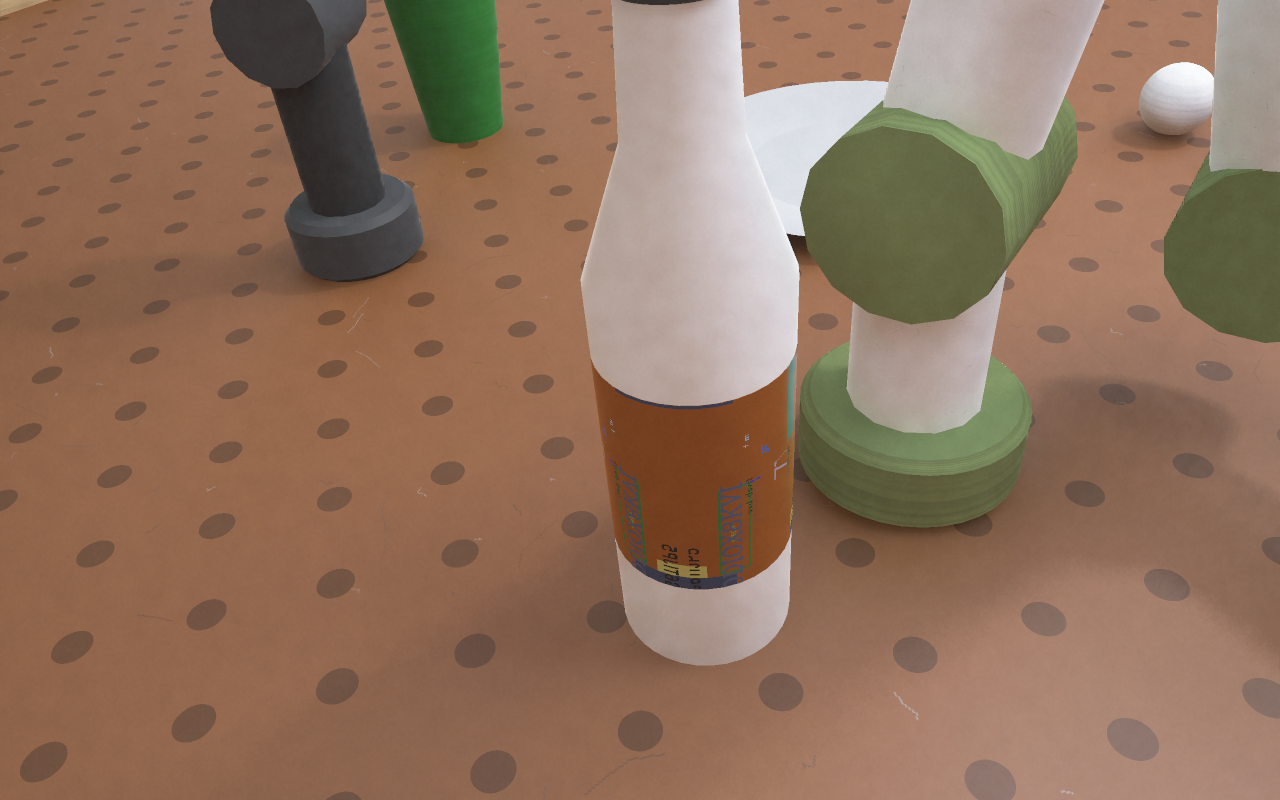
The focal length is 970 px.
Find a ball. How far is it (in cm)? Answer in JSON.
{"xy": [1177, 98], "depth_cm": 58.0}
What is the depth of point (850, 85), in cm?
67.4
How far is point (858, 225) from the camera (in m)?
0.309
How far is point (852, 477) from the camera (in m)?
0.364
